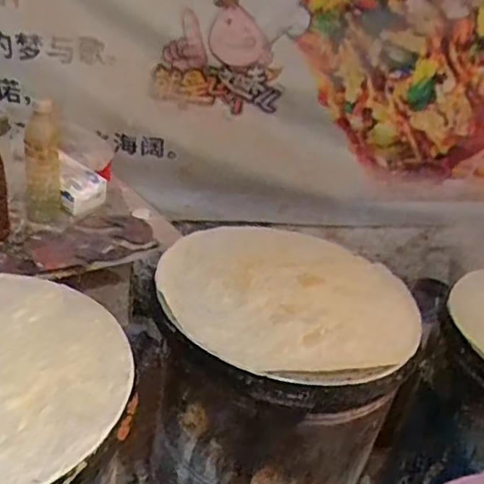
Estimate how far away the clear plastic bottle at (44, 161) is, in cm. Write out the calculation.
Edges: (43, 99), (42, 223)
True size ~ 21.4 cm
Size in pixels = sqrt((43 - 42)**2 + (223 - 99)**2) = 124 px
Focal length ~ 580 px
Distance from the camera = focal length * true size / size in pixels = 580 * 21.4 / 124 = 100.1 cm
